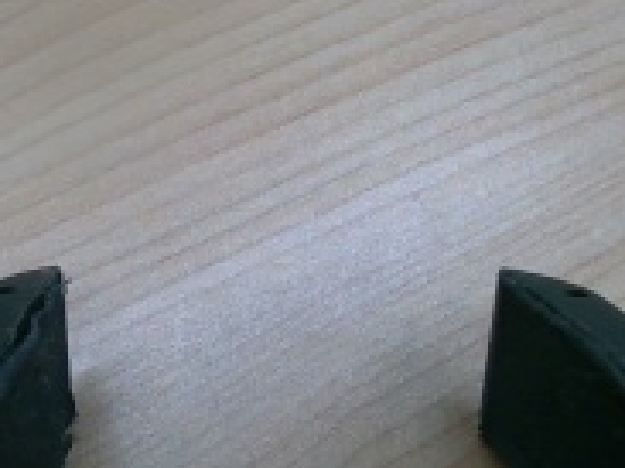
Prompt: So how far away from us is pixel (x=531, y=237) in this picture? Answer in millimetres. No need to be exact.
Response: 130 millimetres

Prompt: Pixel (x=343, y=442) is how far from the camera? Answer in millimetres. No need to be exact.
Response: 106 millimetres

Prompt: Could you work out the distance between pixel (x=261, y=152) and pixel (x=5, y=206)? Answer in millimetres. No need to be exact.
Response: 46 millimetres

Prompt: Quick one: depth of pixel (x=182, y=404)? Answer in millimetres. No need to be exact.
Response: 106 millimetres

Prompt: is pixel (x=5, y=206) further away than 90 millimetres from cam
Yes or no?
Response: yes

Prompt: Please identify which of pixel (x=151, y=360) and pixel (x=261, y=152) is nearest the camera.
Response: pixel (x=151, y=360)

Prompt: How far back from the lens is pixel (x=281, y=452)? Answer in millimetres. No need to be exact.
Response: 103 millimetres

